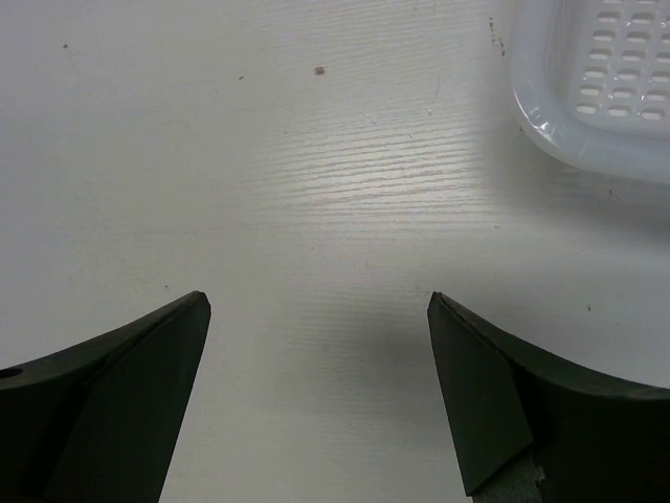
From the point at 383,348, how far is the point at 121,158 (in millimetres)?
234

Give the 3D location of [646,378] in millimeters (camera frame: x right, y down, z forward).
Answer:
(173, 67, 225)

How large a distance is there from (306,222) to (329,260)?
1.15 inches

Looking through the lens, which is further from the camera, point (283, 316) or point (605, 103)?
point (283, 316)

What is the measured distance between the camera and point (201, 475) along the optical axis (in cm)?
30.2

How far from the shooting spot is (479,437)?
9.9cm

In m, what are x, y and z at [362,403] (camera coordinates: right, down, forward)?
(0.018, 0.095, 0.267)

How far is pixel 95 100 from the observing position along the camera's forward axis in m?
0.306

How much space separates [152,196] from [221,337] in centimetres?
11.5

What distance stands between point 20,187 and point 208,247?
17.9 centimetres

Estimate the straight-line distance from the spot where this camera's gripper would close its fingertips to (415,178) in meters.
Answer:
0.132

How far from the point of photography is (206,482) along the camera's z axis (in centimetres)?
30.1

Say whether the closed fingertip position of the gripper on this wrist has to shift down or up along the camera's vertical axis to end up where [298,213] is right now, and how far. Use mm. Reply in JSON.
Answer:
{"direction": "up", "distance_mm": 46}

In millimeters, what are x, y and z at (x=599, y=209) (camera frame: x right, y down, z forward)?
(147, -27, 226)

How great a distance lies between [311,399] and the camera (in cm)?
27.6

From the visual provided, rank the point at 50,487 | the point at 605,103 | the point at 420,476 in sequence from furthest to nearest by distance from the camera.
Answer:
the point at 420,476, the point at 605,103, the point at 50,487

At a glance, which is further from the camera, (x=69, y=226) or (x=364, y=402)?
(x=69, y=226)

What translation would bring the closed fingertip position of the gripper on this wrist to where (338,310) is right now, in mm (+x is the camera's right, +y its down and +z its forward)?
(8, 18, 118)

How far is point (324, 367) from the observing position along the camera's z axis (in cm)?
27.3

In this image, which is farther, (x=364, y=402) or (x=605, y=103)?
(x=364, y=402)

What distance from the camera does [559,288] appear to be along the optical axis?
0.767 feet

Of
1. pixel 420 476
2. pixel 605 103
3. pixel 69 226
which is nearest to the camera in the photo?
pixel 605 103

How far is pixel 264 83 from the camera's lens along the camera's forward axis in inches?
10.68

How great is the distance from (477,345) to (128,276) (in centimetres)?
28.2

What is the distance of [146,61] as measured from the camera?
0.293 metres

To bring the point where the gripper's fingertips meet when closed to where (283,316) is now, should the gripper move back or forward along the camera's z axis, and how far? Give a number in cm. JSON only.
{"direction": "forward", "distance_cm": 12.8}

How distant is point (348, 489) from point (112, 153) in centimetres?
29.4
